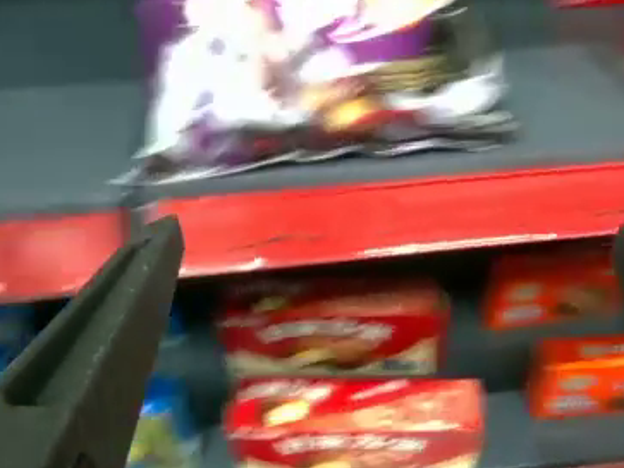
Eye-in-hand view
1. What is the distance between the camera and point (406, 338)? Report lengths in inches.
25.7
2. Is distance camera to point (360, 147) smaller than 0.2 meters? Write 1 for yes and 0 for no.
0
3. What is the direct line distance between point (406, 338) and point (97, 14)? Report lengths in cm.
44.5
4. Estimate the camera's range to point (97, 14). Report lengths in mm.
458
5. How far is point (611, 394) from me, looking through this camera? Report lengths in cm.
65.0
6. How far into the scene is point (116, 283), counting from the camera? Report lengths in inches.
4.1
